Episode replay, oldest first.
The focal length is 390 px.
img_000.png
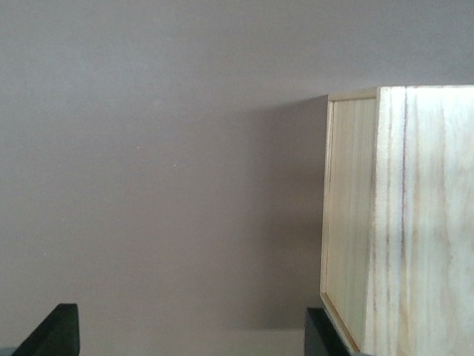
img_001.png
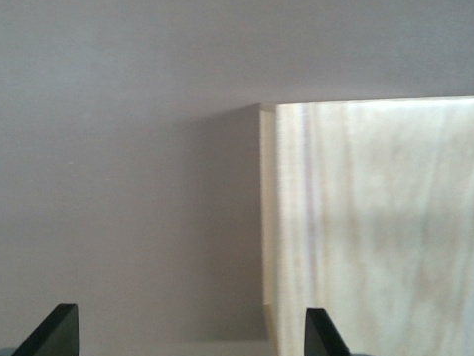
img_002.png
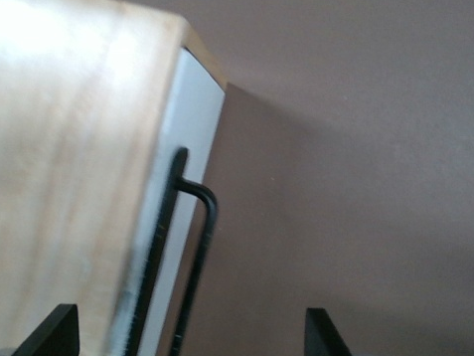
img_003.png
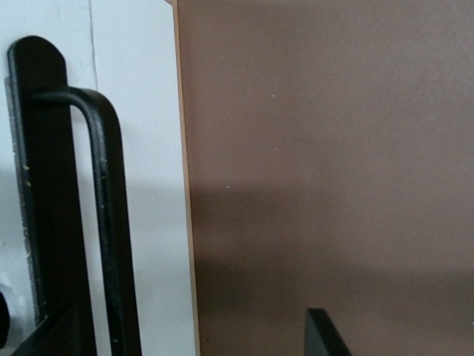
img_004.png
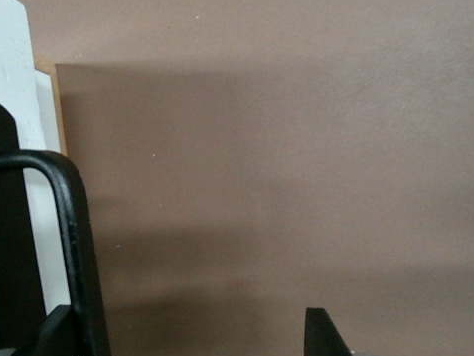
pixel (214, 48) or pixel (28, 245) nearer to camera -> pixel (28, 245)
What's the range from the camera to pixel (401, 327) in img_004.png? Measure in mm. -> around 275 mm
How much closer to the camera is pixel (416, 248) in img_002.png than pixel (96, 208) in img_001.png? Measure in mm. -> 231 mm
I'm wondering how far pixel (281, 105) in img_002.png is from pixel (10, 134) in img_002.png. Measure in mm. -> around 262 mm
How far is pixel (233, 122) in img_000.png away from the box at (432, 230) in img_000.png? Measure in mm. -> around 328 mm
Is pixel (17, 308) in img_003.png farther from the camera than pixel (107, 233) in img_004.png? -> no
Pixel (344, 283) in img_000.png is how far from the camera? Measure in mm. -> around 550 mm
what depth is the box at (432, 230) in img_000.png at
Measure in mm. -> around 447 mm
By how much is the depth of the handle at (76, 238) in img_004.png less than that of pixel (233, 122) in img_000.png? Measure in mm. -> 492 mm
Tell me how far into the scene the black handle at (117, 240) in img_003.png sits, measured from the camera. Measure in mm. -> around 154 mm
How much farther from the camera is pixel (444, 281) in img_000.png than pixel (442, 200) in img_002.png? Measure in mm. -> 69 mm
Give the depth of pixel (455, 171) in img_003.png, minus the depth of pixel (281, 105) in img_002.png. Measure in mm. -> -141 mm
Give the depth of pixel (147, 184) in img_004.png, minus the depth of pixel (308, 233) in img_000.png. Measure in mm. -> -371 mm
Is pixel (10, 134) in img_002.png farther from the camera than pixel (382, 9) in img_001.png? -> no
